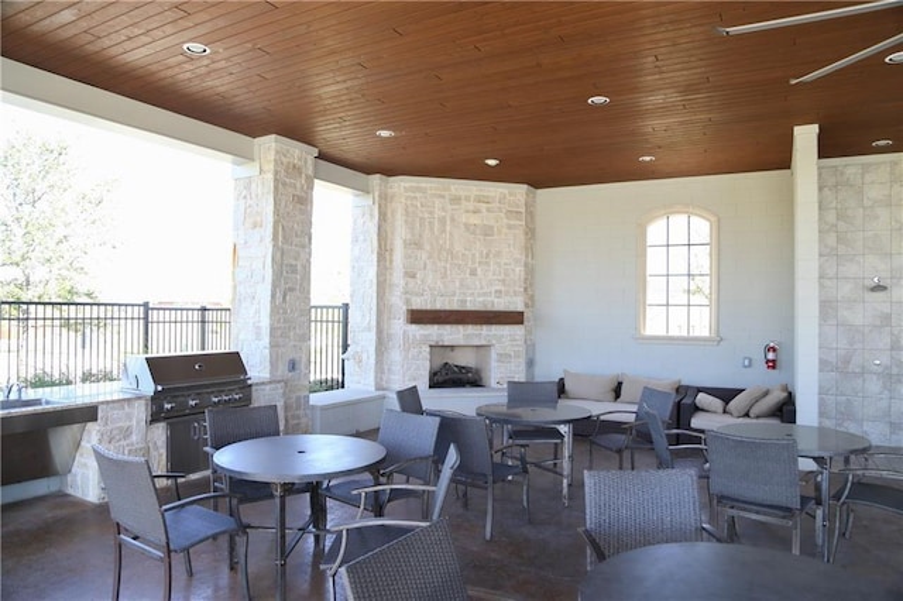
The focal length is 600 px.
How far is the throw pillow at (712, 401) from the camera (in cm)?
680.1
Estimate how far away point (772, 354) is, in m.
7.176
